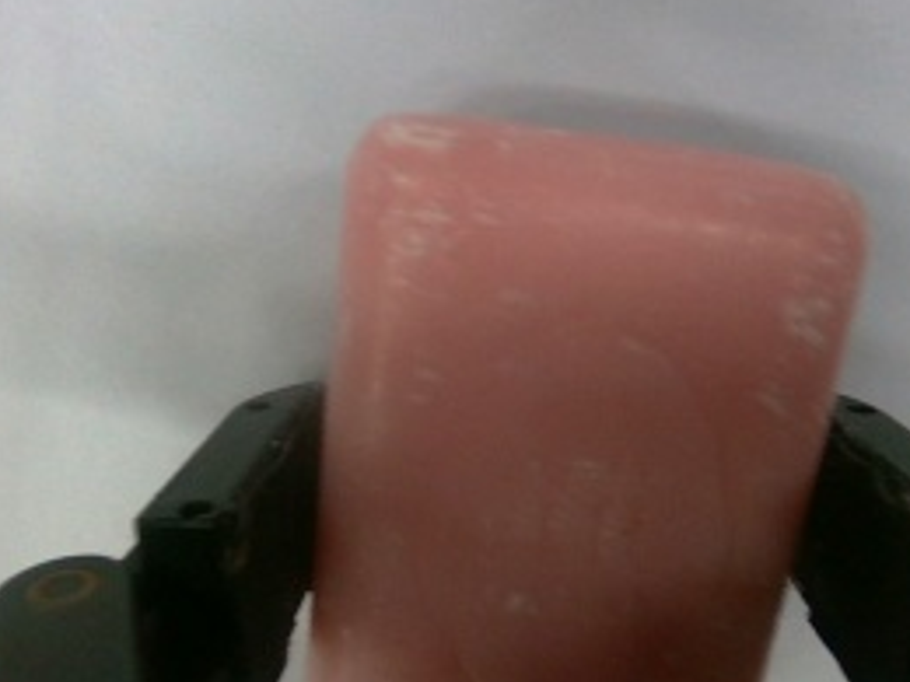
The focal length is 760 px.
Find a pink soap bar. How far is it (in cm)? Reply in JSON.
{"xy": [603, 285], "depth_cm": 6.3}
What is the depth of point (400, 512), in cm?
6.8
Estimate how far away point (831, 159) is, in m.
0.100
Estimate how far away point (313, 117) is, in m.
0.094
